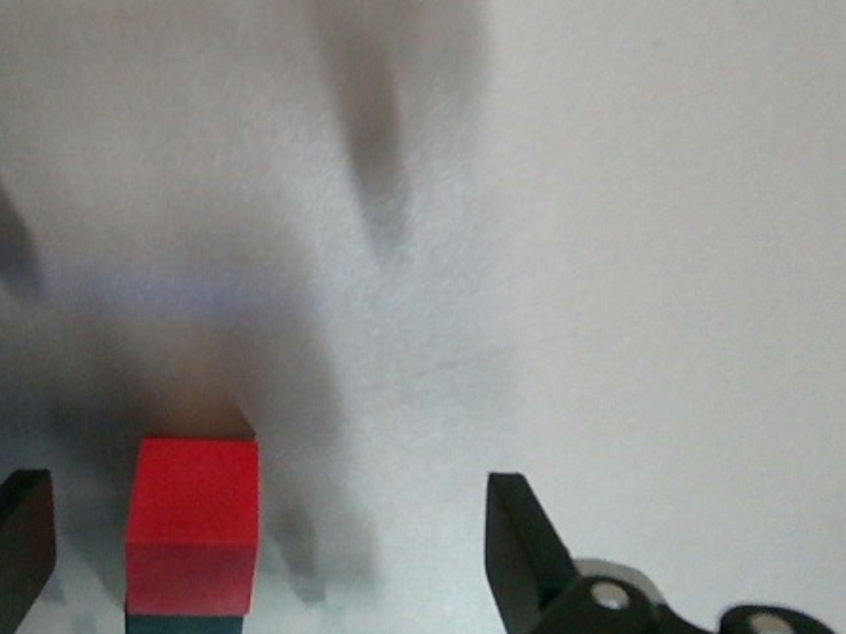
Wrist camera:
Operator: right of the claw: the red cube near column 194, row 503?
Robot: no
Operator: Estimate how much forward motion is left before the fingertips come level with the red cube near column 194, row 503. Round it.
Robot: 3 centimetres
